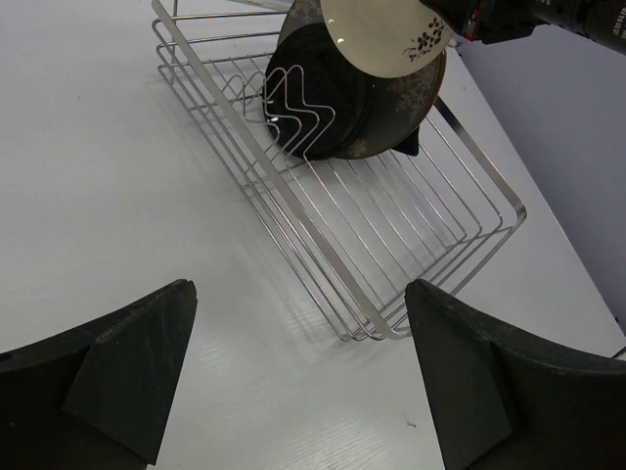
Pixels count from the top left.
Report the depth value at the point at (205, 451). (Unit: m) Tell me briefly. Roughly 0.307m from the viewpoint.
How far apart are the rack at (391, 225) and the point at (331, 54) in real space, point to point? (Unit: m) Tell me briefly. About 0.225m, straight-line.
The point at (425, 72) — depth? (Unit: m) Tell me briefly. About 0.398m.
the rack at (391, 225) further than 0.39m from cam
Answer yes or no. Yes.
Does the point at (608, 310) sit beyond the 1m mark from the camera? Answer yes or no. No.
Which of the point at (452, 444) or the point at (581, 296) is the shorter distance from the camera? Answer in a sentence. It looks like the point at (452, 444) is nearer.
